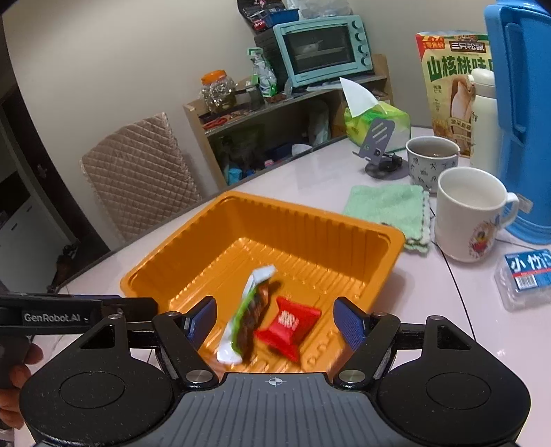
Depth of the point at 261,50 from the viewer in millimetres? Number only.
993
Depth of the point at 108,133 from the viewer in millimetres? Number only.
1036
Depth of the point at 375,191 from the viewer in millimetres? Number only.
360
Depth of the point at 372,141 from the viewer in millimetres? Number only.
419
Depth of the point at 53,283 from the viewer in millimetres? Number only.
1852
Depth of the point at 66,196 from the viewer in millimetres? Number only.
2232
